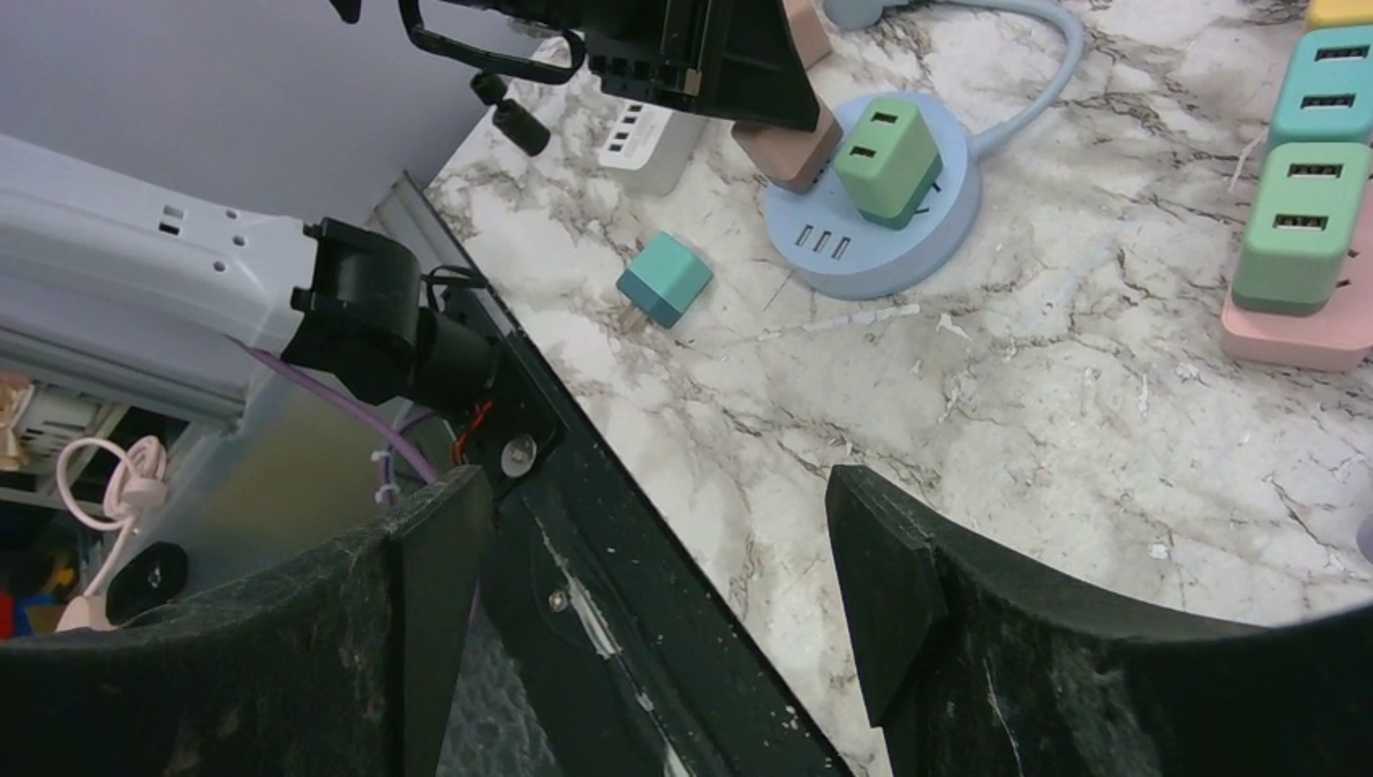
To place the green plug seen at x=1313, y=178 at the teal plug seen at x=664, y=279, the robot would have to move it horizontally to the left in the image.
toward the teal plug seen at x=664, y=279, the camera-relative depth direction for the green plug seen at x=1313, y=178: farther
